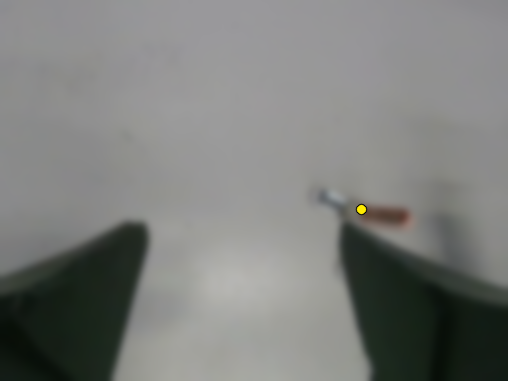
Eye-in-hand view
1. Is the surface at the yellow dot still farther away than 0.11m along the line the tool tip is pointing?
Yes.
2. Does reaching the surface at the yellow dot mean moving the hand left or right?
Right.
